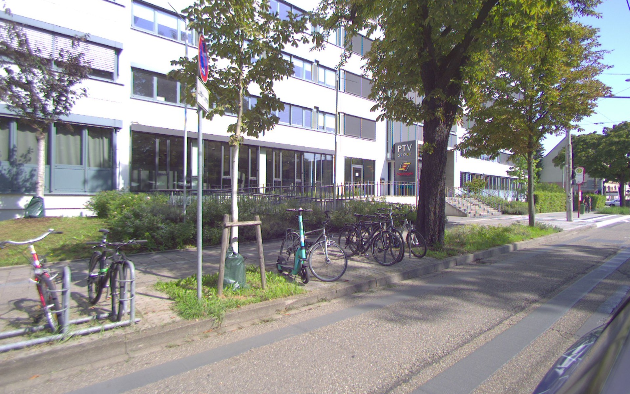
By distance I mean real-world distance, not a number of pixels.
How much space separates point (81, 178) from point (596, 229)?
2283 cm

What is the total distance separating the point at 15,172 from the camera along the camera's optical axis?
11233mm

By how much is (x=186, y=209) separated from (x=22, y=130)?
23.5 feet

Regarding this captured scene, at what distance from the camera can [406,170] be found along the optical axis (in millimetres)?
25802

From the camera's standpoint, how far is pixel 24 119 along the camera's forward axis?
9435 millimetres

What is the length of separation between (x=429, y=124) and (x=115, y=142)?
11.9 metres

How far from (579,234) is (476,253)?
8.61m

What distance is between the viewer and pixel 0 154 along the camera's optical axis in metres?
11.1

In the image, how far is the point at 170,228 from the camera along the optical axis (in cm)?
859

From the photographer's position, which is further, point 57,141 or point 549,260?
point 57,141

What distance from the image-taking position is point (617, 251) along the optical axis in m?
9.24

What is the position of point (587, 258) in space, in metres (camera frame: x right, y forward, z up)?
(6.83, 8.04, -1.55)

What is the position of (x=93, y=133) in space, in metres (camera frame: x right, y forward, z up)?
(-8.55, 12.82, 2.28)

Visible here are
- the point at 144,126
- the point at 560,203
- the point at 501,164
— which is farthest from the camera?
the point at 501,164

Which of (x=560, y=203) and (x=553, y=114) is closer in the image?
(x=553, y=114)

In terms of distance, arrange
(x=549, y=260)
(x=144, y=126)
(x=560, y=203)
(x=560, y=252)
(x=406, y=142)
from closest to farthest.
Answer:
(x=549, y=260)
(x=560, y=252)
(x=144, y=126)
(x=406, y=142)
(x=560, y=203)

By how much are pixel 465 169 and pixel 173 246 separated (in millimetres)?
34339

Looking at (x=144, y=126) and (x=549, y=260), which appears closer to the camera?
(x=549, y=260)

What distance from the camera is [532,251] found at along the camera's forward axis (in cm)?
919

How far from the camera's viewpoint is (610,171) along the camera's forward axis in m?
34.2

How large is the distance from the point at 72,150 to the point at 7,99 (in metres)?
4.44

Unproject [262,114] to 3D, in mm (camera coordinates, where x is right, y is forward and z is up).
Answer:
(-802, 5469, 1275)

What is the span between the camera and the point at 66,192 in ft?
39.4
